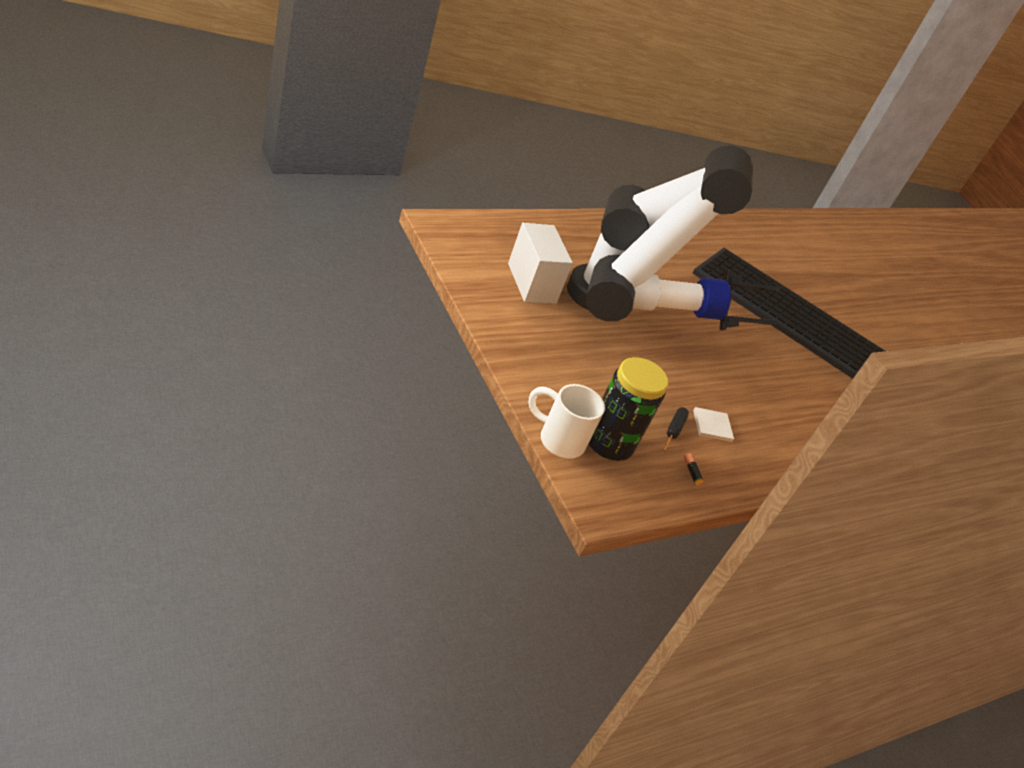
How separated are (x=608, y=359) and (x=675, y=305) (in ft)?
0.463

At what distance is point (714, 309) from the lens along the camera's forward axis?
4.977ft

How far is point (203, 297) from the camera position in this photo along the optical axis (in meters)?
2.461

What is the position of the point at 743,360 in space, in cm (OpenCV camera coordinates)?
(40.2, -4.1, 161.8)

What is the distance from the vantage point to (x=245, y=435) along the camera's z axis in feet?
7.109

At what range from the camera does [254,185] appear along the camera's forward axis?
2.888 m

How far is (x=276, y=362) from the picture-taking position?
2.365 metres

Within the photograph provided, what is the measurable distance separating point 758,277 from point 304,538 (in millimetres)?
1090

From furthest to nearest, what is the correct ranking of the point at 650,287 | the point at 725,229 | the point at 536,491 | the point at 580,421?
the point at 536,491
the point at 725,229
the point at 650,287
the point at 580,421

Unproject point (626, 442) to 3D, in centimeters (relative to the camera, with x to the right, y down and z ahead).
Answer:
(16.1, 8.2, 131.2)

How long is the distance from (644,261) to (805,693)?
0.714 metres

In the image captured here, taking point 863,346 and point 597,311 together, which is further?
point 863,346

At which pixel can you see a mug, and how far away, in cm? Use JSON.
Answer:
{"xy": [565, 425], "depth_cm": 128.3}

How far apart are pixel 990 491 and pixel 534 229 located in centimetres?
80.3

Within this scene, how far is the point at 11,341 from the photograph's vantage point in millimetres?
2171

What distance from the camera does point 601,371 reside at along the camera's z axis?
1.485 m

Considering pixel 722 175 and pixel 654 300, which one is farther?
pixel 654 300

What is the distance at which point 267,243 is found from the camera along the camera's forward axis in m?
2.701

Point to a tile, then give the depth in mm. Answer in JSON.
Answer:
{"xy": [713, 424], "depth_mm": 1457}
